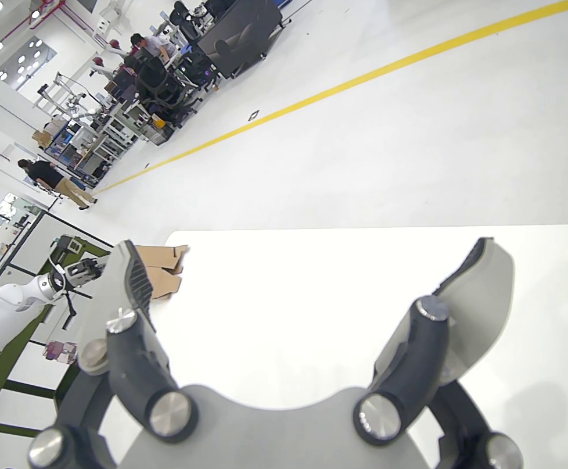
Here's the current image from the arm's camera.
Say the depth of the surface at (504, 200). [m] 0.88
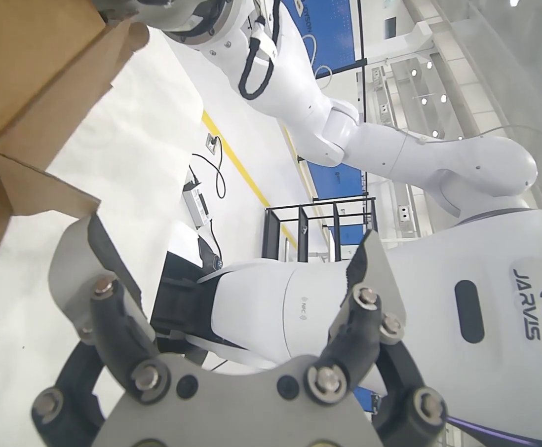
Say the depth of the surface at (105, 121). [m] 0.32
